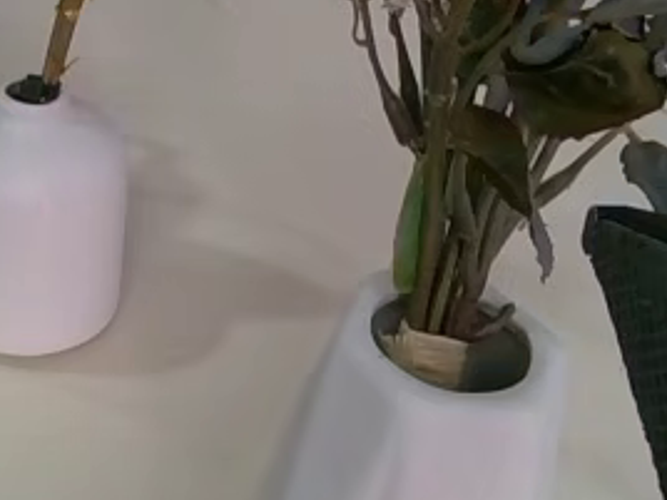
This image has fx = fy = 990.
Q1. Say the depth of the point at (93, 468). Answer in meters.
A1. 0.333 meters

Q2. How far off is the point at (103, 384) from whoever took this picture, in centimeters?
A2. 36.6 centimeters

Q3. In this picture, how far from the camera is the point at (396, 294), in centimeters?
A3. 21.3 centimeters

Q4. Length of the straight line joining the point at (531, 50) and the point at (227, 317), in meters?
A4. 0.271 meters

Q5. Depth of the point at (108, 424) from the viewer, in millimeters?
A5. 351 millimeters

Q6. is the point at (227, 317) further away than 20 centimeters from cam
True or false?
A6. true

